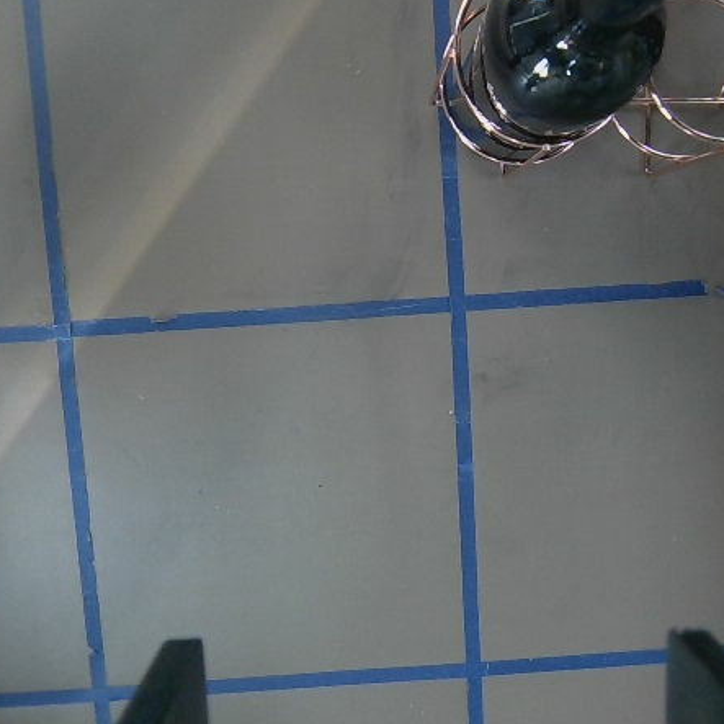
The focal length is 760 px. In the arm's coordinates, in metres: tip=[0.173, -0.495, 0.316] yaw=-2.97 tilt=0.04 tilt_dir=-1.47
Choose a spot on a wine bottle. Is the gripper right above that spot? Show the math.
Wine bottle: pixel (572, 44)
Where the gripper would land: (394, 434)
Offset right in the image ≈ 0.063 m
Offset up in the image ≈ 0.171 m
Image right, in the arm's axes = (cos(yaw), sin(yaw)) = (cos(-2.97), sin(-2.97)) = (-0.985, -0.171)
Image up, in the arm's axes = (-sin(yaw), cos(yaw)) = (0.171, -0.985)
Move = offset right × image right + offset up × image up = 0.063 × (-0.985, -0.171) + 0.171 × (0.171, -0.985) = (-0.033, -0.179) m
Goal = tip + move = (0.173, -0.495) + (-0.033, -0.179) = (0.140, -0.674) m
Length of the move = √((-0.033)² + (-0.179)²) = 0.182 m
Lined up (within 0.02 m)? 0.182 ≥ 0.02, so no
